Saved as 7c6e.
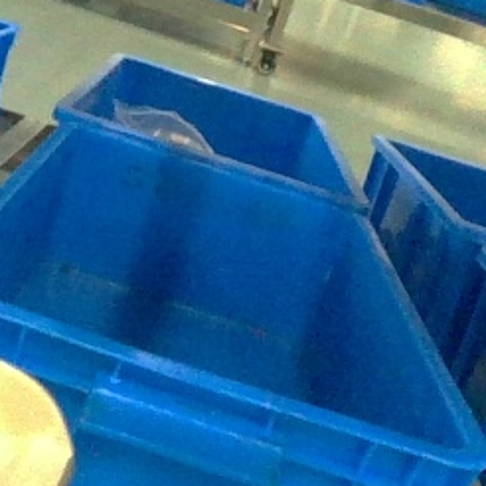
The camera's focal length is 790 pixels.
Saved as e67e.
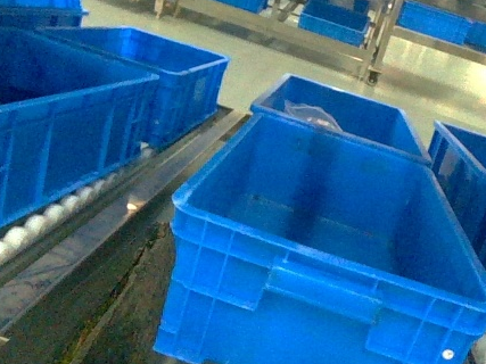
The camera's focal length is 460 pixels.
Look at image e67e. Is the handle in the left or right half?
right

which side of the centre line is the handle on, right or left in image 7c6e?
left

